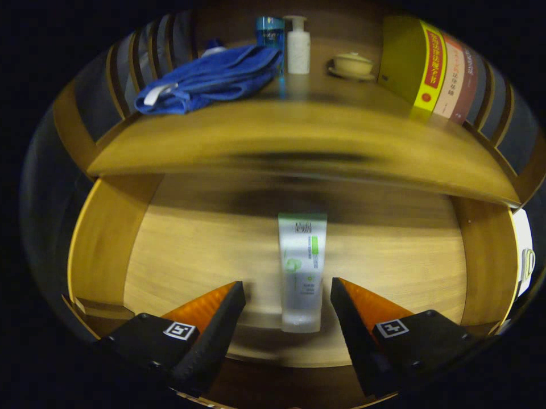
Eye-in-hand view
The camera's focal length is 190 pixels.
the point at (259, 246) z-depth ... 21.1 cm
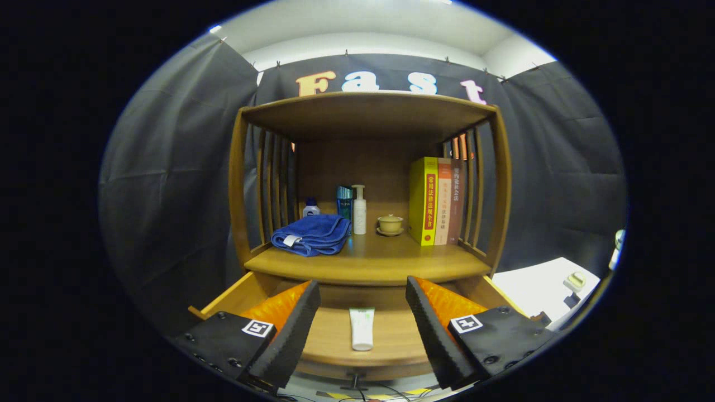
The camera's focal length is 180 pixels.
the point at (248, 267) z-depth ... 33.5 cm
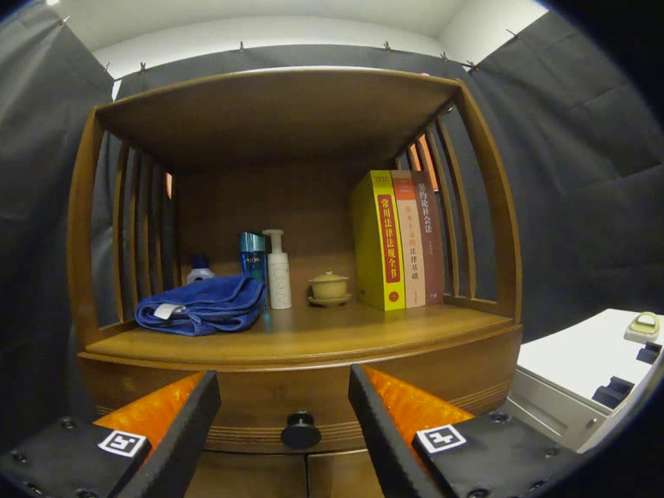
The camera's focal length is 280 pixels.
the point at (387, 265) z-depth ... 48.1 cm
